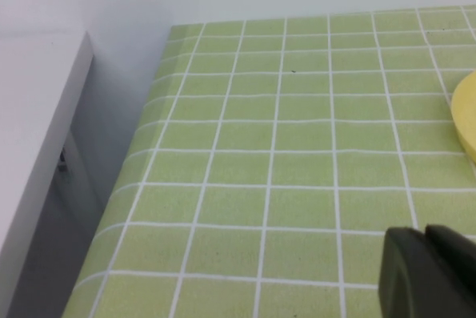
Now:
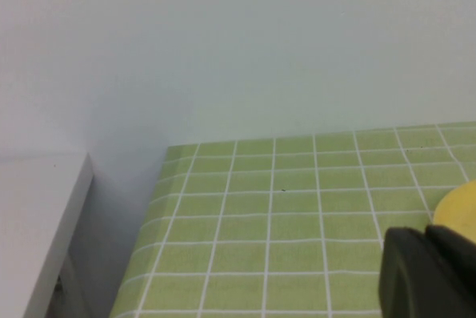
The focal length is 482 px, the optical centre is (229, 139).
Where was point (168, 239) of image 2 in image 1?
[171, 117]
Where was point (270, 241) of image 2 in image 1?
[277, 121]
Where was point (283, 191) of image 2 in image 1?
[293, 72]
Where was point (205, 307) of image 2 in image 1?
[209, 182]
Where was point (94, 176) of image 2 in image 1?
[94, 55]
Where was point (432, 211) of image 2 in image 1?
[450, 94]
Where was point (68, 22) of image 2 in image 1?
out of view
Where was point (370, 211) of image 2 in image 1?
[384, 93]
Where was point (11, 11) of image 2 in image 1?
out of view
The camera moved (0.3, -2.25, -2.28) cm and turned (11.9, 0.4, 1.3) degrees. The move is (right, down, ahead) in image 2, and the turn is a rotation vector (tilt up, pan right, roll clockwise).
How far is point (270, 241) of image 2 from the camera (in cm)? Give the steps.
In image 1: (277, 121)
Lens distortion: small
With the camera's turn undone = (277, 121) rotated by (-11.9, -0.4, -1.3) degrees = (275, 221)
Shift in y = 221 - 241 = -20 px
Pixels from centre = 221 - 139 = 82 px
Depth = (focal length * move down - pixels from centre * move ahead) / shift = (482 * (-2.25) - 82 * (-2.28)) / (-20) = (-1084.5 - (-186.96)) / (-20) = -897.54 / (-20) = 44.9 cm
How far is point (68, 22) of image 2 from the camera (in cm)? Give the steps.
In image 1: out of view, so can't triangulate
Depth by eye ~ 55.6 cm
